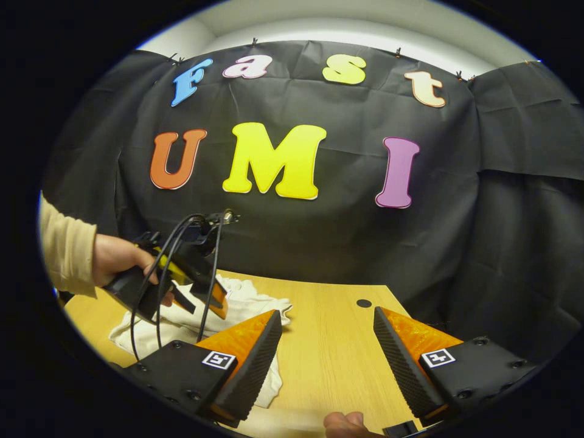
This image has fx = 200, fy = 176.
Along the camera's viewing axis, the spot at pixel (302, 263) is twenty-nine inches out.
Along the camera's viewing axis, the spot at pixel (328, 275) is twenty-nine inches out.
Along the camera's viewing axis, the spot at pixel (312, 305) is twenty-two inches out.
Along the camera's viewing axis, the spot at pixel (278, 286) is twenty-seven inches out.
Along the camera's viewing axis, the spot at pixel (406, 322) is four inches out.
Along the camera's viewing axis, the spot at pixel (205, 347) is three inches out.
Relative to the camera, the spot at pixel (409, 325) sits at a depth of four inches.
